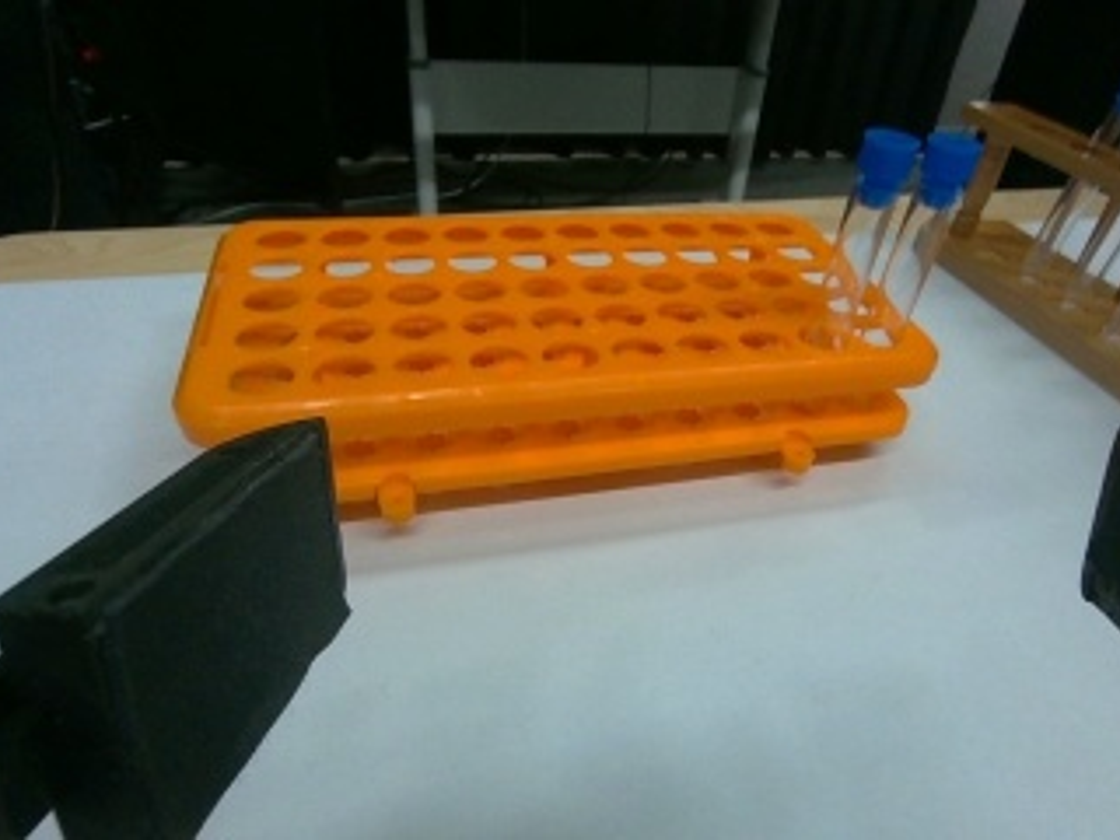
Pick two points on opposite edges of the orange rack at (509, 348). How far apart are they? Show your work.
Real size ≈ 23.8 cm
Edges: (182, 373), (931, 357)
Size in pixels = sqrt((931 - 182)^2 + (373 - 357)^2) = 749 px
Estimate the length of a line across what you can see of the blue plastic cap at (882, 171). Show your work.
Real size ≈ 2.2 cm
Edges: (872, 203), (896, 130)
Size in pixels = sqrt((896 - 872)^2 + (203 - 130)^2) = 77 px
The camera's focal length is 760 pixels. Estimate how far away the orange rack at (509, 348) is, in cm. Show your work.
Distance = focal length * real size / size in pixels = 760 * 23.8 / 749 = 24.1 cm
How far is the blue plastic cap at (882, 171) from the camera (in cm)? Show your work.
Distance = focal length * real size / size in pixels = 760 * 2.2 / 77 = 21.7 cm
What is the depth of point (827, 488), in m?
0.279
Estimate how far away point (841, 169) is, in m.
2.447
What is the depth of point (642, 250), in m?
0.309
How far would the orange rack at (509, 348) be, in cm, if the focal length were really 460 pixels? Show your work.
Distance = focal length * real size / size in pixels = 460 * 23.8 / 749 = 14.6 cm
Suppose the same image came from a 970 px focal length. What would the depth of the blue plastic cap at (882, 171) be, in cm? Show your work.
Distance = focal length * real size / size in pixels = 970 * 2.2 / 77 = 27.7 cm
